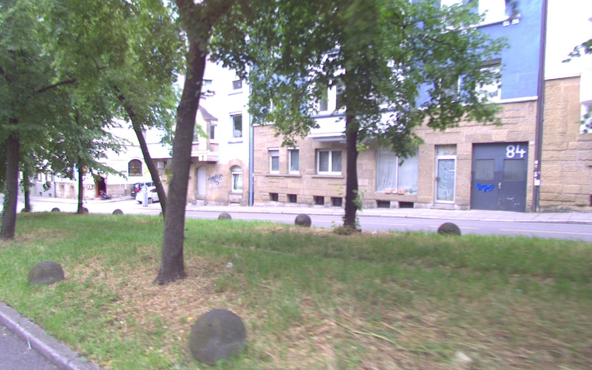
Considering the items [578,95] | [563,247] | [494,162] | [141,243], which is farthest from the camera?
[494,162]

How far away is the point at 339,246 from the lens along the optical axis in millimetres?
6912

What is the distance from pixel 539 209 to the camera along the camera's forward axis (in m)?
15.4

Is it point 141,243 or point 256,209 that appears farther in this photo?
point 256,209

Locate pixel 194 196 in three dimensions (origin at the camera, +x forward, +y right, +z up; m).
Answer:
(29.38, -7.81, -0.86)

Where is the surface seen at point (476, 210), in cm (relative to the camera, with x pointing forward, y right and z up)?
(1663, 762, -106)

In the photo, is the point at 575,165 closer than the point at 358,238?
No

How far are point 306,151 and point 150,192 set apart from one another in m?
19.7

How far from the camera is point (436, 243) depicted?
6747 millimetres

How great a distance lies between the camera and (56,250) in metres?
8.08

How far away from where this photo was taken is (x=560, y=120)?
48.8 feet

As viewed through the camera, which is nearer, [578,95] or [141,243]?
[141,243]

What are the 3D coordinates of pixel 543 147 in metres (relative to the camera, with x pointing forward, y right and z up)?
(15.27, 9.50, 1.40)

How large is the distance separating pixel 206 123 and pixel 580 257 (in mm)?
24401

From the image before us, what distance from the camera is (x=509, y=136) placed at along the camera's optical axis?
1594 cm

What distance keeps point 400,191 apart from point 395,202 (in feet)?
2.00

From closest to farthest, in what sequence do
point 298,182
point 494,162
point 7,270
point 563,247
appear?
point 563,247 → point 7,270 → point 494,162 → point 298,182

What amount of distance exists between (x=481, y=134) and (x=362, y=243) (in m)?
12.1

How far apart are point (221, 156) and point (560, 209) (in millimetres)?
19842

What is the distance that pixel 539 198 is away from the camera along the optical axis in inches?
604

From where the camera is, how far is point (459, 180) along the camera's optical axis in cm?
1722

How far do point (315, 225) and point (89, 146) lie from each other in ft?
37.3

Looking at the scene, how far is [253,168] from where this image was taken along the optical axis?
25.2 m
